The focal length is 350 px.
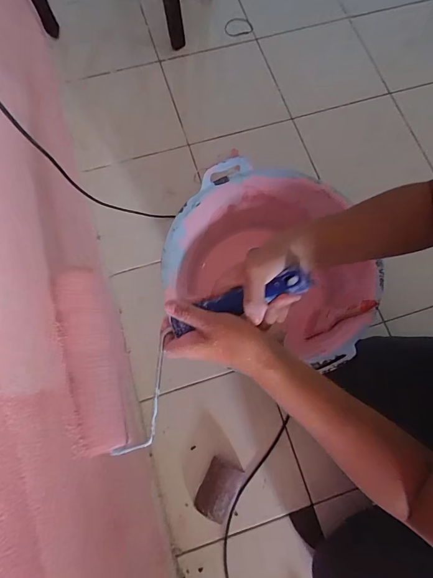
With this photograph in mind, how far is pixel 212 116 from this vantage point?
131.2cm

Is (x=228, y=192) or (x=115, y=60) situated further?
(x=115, y=60)

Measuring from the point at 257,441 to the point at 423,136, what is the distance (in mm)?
1067

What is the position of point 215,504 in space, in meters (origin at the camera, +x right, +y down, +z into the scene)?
(-0.002, 0.428, 0.694)

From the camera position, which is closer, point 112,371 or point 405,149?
point 112,371

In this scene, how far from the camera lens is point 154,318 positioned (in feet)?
2.77

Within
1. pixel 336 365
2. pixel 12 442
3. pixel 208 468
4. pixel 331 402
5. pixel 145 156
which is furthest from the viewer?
pixel 145 156

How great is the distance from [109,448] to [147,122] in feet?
2.88

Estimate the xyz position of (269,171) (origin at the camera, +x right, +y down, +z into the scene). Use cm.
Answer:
(11.1, -24.8, 73.8)

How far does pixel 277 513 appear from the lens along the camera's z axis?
714 mm

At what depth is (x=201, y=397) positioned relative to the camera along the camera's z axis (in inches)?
30.52

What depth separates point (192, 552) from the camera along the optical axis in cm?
69.8

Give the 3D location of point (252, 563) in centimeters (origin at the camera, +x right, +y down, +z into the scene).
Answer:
(7.2, 54.9, 69.6)

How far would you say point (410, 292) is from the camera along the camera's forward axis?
33.62 inches

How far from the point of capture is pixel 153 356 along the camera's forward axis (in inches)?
32.00

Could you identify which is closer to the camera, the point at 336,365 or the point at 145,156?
the point at 336,365

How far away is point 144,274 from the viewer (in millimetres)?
849

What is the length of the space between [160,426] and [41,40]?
121.3 cm

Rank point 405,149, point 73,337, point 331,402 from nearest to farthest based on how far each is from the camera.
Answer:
point 331,402 → point 73,337 → point 405,149

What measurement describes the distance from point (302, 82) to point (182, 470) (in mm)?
1319

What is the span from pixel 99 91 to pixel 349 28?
32.66 inches

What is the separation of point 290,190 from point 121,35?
0.91 metres

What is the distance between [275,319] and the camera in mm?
377
